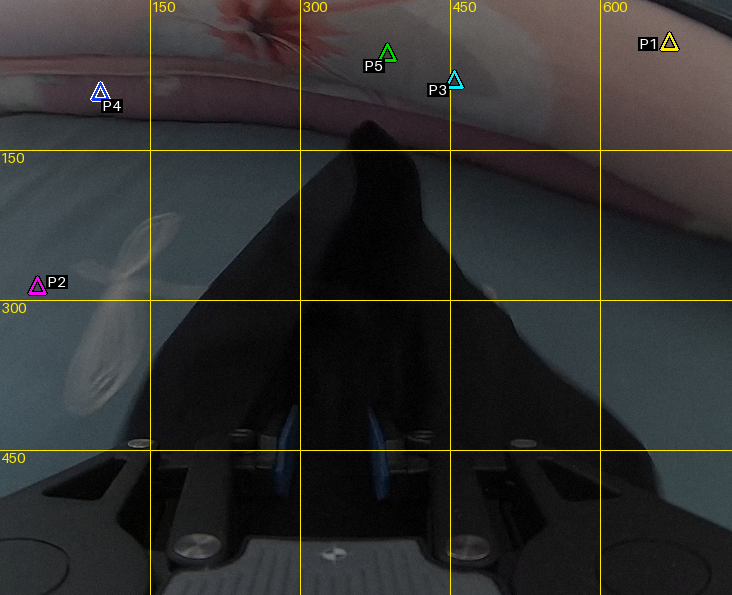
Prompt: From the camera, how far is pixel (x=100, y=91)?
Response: 12.6 inches

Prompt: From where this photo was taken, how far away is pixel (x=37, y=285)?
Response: 8.3 inches

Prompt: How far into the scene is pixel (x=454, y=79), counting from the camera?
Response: 8.3 inches

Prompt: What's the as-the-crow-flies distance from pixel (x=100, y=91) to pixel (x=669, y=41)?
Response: 16.2 inches

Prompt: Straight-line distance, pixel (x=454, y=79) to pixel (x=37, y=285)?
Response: 9.9 inches

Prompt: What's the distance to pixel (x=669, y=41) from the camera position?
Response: 6.2 inches

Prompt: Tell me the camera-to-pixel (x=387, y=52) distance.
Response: 8.3 inches

